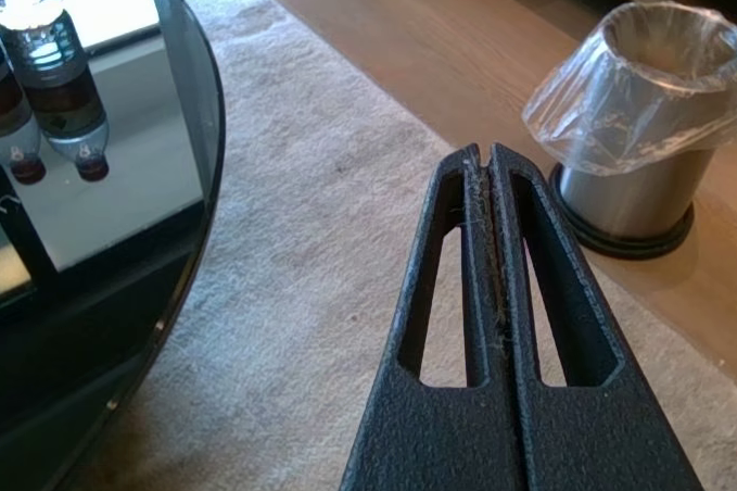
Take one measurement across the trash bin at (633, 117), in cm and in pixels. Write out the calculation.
Actual span ≈ 23.8 cm
Endpoints: (556, 68), (707, 164)
Apparent span = sqrt((707 - 556)^2 + (164 - 68)^2) = 179 px
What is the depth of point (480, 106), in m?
1.291
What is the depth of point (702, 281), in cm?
102.9
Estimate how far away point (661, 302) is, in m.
1.001
